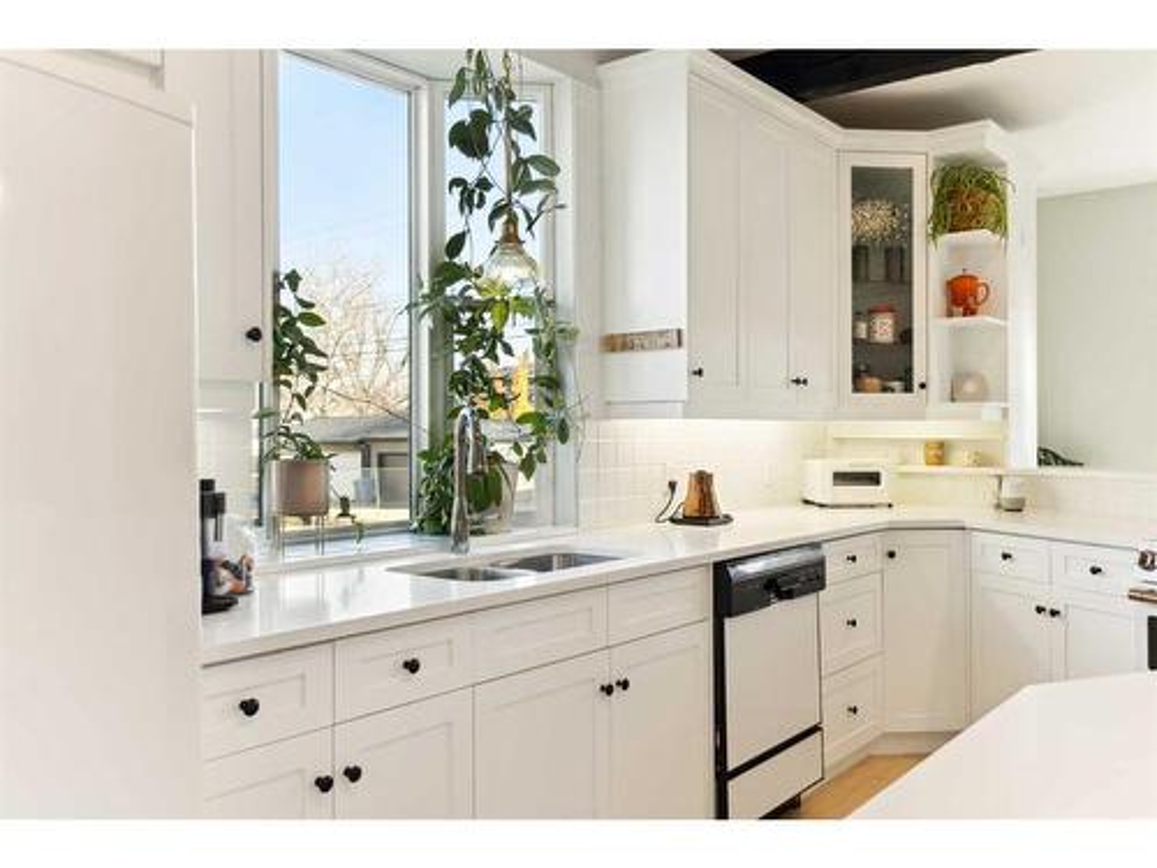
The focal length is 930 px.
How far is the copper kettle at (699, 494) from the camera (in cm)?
353.3
